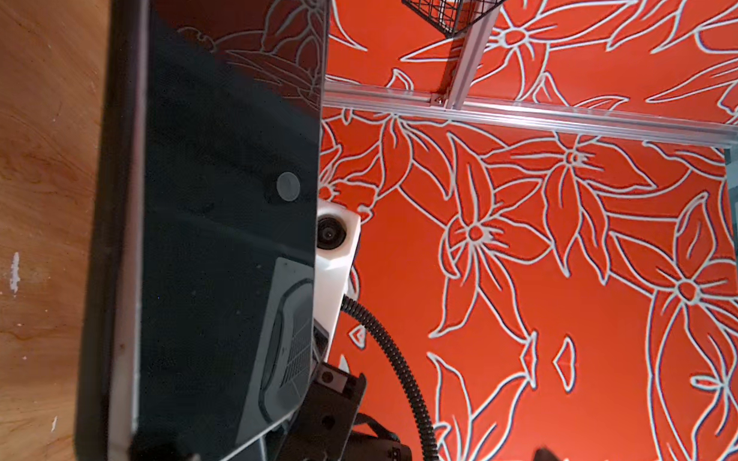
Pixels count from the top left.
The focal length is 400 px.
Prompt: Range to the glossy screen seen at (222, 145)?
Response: 3.9 inches

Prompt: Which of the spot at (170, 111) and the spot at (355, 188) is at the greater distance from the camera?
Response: the spot at (355, 188)

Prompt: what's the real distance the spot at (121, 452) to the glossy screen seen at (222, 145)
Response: 2.6 inches

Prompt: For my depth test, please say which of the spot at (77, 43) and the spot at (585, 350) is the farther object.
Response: the spot at (585, 350)

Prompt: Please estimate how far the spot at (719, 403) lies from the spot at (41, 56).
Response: 39.9 inches

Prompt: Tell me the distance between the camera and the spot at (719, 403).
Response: 27.4 inches

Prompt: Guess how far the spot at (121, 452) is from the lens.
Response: 3.0 inches

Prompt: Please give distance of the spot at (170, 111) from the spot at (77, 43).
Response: 13.5 inches

